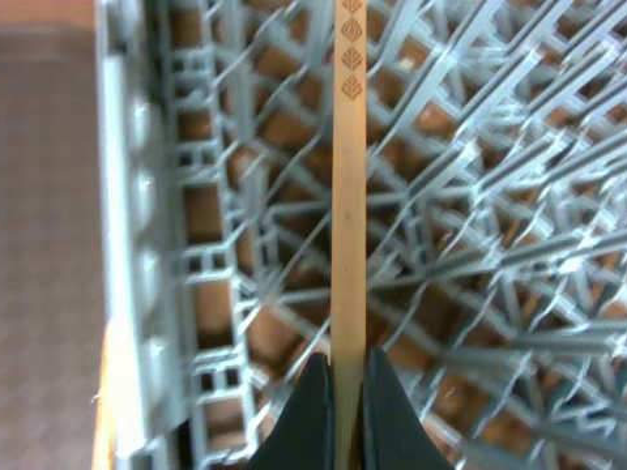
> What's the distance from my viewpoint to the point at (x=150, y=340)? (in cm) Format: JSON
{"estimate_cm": 18.0}
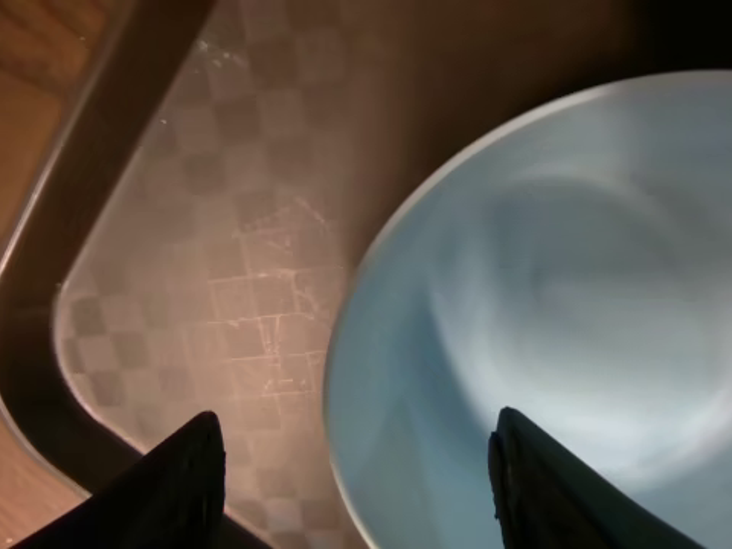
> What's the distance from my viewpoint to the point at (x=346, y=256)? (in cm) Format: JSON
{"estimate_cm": 13.9}
